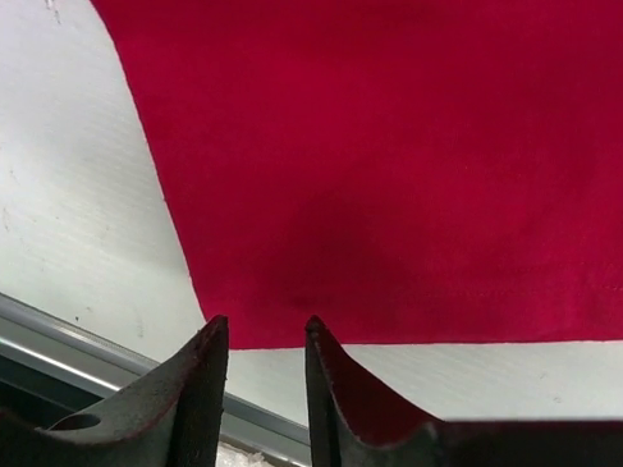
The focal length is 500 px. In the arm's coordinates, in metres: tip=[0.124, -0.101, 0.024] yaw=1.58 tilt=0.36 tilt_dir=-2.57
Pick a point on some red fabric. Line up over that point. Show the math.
Red fabric: pixel (410, 150)
Spot straight below the gripper: (275, 312)
Offset right in the picture ≈ 0.036 m
Offset up in the picture ≈ 0.058 m
Picture right, in the arm's axes = (cos(yaw), sin(yaw)) = (cos(1.58), sin(1.58)) = (-0.009, 1.000)
Picture up, in the arm's axes = (-sin(yaw), cos(yaw)) = (-1.000, -0.009)
Move = offset right × picture right + offset up × picture up = 0.036 × (-0.009, 1.000) + 0.058 × (-1.000, -0.009) = (-0.058, 0.035) m
Goal = tip + move = (0.124, -0.101) + (-0.058, 0.035) = (0.066, -0.066) m
Length of the move = √((-0.058)² + 0.035²) = 0.068 m
Lined up before the move (within 0.02 m)? 0.068 ≥ 0.02, so no
